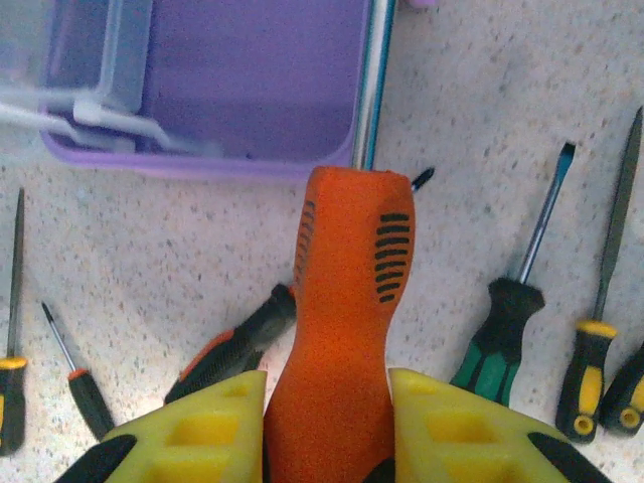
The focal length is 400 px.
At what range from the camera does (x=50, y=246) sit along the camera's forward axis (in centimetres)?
25.9

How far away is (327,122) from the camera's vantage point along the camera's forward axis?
229 millimetres

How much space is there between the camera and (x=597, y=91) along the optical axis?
20.8 centimetres

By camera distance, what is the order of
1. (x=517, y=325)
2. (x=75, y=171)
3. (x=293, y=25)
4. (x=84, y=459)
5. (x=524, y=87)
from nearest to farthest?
(x=84, y=459) < (x=517, y=325) < (x=524, y=87) < (x=293, y=25) < (x=75, y=171)

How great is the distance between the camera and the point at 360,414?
7.0cm

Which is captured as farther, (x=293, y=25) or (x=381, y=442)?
(x=293, y=25)

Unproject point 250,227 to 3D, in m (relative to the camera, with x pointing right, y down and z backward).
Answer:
(-0.044, -0.011, -0.237)

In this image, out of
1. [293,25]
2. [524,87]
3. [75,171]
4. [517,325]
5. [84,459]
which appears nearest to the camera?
[84,459]

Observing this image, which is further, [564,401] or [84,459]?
[564,401]

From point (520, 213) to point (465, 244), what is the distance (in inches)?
1.31

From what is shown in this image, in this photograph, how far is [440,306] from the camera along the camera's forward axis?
0.217 metres

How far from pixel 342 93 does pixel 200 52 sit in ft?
0.314

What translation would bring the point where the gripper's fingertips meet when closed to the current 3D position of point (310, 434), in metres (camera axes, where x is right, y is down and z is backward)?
(-0.004, -0.002, 0.025)

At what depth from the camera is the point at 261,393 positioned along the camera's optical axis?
78 mm

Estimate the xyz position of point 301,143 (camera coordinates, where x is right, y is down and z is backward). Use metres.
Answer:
(-0.013, -0.060, -0.231)

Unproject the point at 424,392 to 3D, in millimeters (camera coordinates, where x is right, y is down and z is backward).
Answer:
(20, 29, -78)

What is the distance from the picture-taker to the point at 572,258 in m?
0.207

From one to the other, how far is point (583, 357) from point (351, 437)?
18.0 cm

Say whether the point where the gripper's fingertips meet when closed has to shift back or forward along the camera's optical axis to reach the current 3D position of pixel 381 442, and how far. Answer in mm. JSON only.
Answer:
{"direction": "back", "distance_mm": 22}

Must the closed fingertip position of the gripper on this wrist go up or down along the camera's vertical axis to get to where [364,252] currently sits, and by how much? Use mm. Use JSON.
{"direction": "up", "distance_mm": 33}

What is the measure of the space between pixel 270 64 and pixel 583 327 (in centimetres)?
22.6

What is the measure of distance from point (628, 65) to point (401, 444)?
242mm

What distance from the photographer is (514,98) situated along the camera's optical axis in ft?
0.705

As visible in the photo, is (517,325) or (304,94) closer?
(517,325)

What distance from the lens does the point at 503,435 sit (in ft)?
0.203

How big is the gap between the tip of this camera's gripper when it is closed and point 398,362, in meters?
0.136

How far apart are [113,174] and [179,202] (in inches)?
2.02
